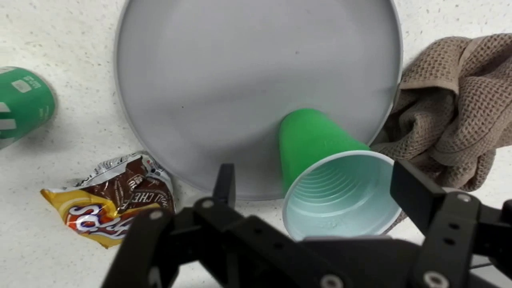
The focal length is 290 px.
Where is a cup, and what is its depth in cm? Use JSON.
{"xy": [340, 204], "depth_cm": 25.3}
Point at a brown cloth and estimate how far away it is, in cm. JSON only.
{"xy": [447, 128], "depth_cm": 26.4}
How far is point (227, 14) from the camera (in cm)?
25.5
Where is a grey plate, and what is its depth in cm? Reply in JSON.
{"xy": [228, 62], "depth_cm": 27.4}
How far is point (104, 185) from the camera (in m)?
0.30
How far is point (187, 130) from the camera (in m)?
0.30
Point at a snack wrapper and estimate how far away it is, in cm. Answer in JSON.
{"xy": [127, 187], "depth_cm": 28.5}
